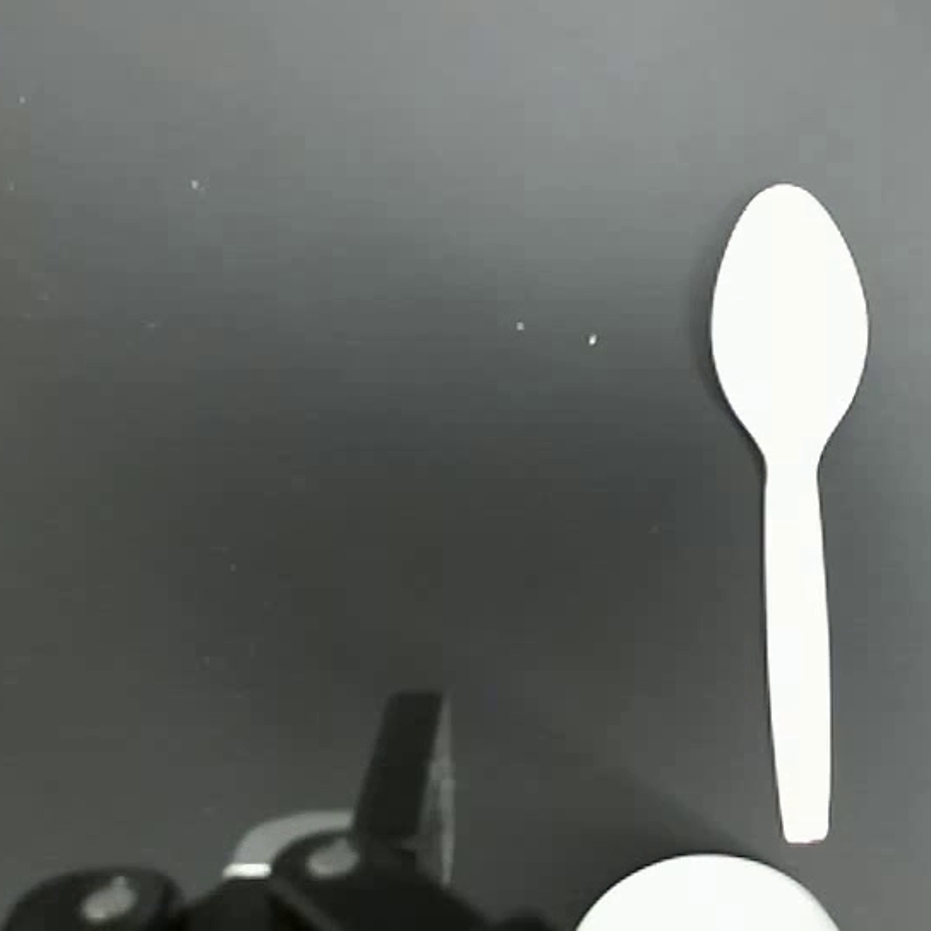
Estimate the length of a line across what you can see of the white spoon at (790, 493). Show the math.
True size ≈ 14.6 cm
Endpoints: (790, 186), (790, 840)
Apparent size = 840 - 186 = 654 px
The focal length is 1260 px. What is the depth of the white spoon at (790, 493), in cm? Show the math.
Depth = focal length × true size / apparent size = 1260 × 14.6 / 654 = 28.1 cm
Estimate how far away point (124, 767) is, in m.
0.288
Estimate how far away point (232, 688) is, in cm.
28.3
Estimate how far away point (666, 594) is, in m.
0.278
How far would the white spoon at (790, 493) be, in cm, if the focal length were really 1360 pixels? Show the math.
Depth = focal length × true size / apparent size = 1360 × 14.6 / 654 = 30.4 cm
